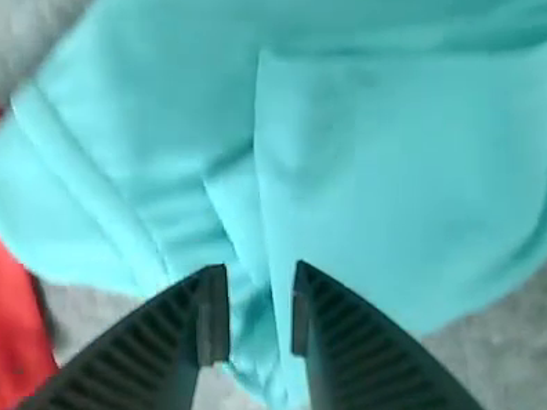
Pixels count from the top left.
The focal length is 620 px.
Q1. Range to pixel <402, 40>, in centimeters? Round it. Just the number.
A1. 15

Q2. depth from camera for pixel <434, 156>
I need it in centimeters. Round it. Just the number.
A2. 16

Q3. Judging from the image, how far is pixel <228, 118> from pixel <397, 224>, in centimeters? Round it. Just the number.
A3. 5

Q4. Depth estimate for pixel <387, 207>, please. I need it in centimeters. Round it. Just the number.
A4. 16

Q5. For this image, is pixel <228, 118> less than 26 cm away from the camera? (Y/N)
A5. Y

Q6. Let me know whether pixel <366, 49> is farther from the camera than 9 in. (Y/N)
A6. N

